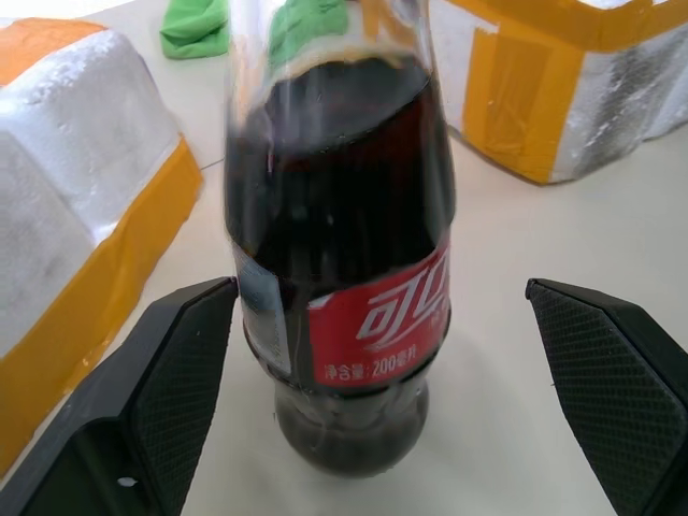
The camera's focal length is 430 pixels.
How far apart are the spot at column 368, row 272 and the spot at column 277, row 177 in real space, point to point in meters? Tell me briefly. About 0.024 metres apart.
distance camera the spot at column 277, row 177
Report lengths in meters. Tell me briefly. Approximately 0.077 metres.
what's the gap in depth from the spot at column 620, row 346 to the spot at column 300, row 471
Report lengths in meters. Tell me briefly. By about 0.084 metres.
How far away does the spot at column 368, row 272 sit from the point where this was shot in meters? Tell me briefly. Estimated at 0.081 metres.
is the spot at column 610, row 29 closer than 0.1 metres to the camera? no
